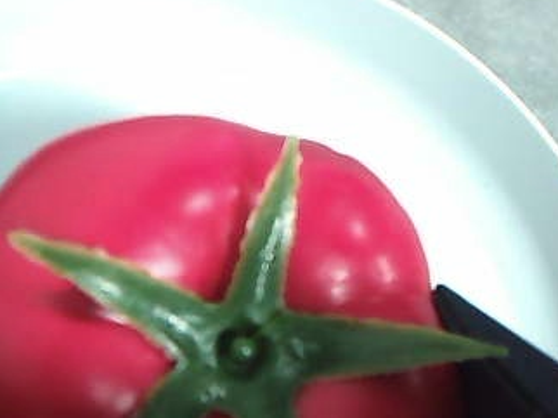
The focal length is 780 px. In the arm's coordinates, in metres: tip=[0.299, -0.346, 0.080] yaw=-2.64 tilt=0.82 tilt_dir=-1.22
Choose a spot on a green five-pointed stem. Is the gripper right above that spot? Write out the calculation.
Green five-pointed stem: at (240, 347)
Spot straight below the gripper: (211, 313)
Error right in the image ≈ 0.001 m
Error up in the image ≈ -0.009 m
Image right, in the arm's axes = (cos(yaw), sin(yaw)) = (cos(-2.64), sin(-2.64)) = (-0.877, -0.481)
Image up, in the arm's axes = (-sin(yaw), cos(yaw)) = (0.481, -0.877)
Move = error right * image right + error up * image up = 0.001 * (-0.877, -0.481) + (-0.009) * (0.481, -0.877) = (-0.005, 0.007) m
Goal = tip + move = (0.299, -0.346) + (-0.005, 0.007) = (0.294, -0.339) m
Distance to move = sqrt((-0.005)^2 + 0.007^2) = 0.009 m
Lined up (within 0.02 m)? 0.009 < 0.02, so yes
